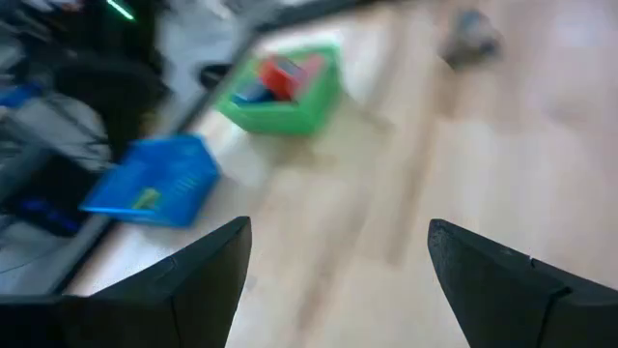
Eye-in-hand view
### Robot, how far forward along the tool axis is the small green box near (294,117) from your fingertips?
To be level with the small green box, the gripper must still advance 0.251m.

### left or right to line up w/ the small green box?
The small green box is positioned to the gripper's left.

